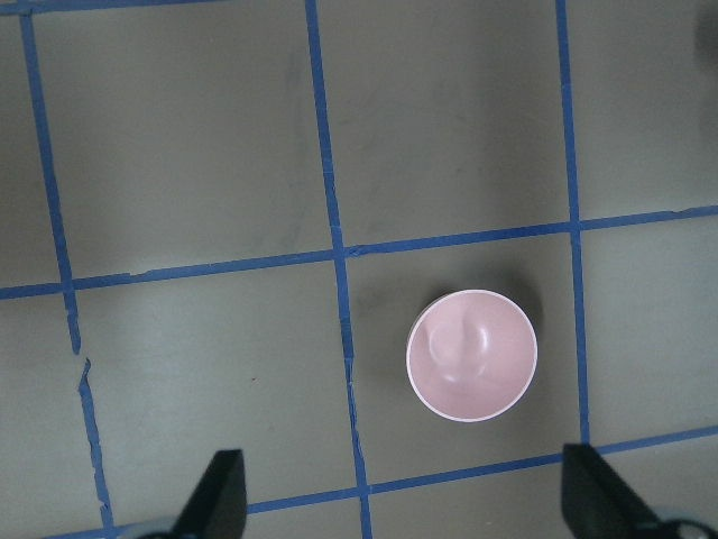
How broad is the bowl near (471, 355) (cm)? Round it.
about 12 cm
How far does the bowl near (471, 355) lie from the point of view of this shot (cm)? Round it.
about 51 cm
